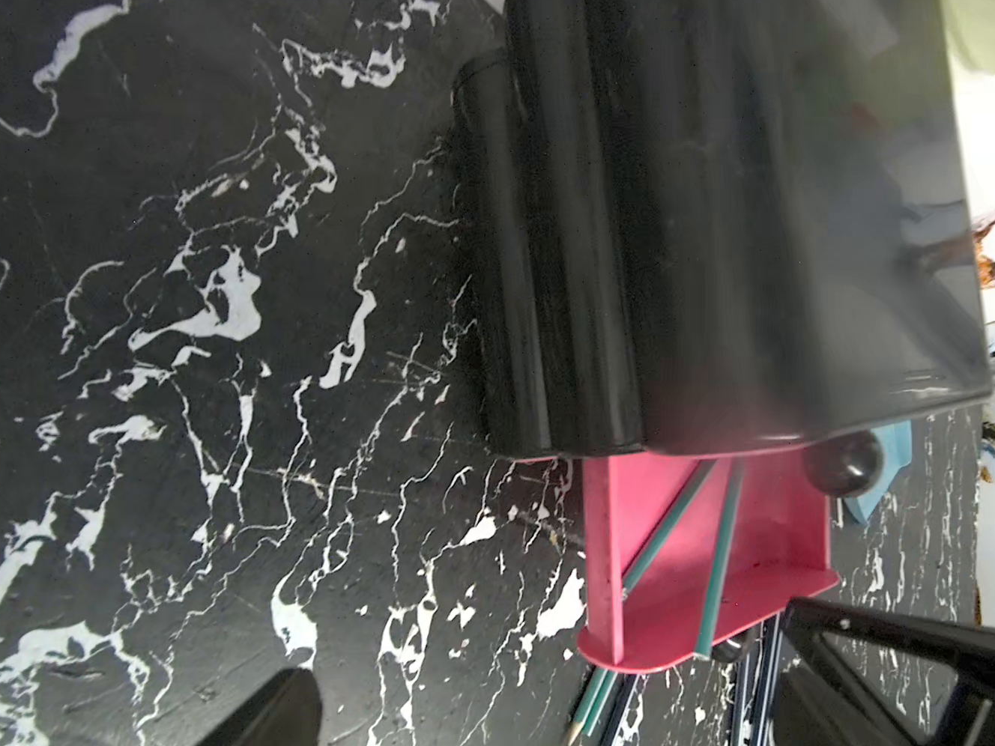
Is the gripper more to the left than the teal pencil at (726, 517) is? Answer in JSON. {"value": true}
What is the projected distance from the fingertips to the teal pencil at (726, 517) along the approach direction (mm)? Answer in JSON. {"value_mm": 155}
